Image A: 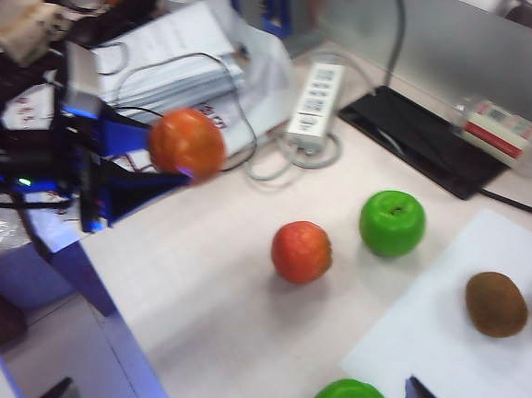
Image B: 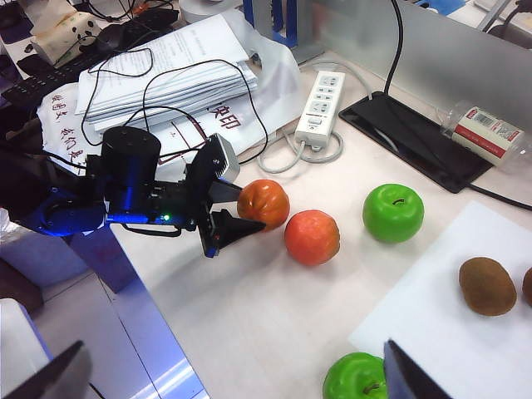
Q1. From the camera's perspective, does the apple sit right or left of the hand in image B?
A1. right

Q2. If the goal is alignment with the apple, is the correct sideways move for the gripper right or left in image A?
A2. right

